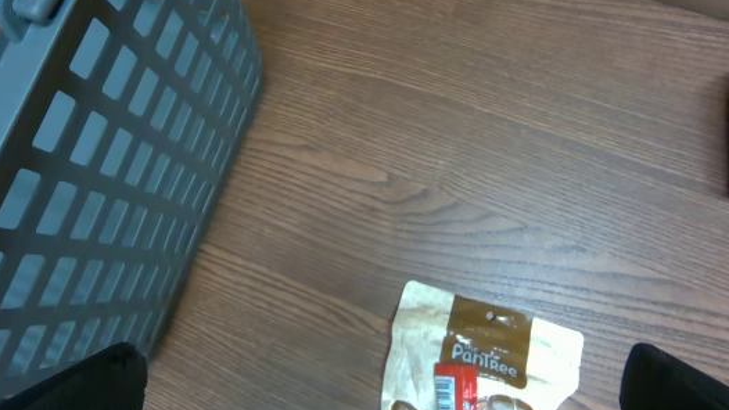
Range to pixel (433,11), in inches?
17.6

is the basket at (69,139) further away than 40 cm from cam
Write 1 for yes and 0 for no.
0

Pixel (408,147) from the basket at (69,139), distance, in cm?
28.1

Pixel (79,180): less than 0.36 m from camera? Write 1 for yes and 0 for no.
1

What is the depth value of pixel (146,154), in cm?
27.0

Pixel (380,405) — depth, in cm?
38.0

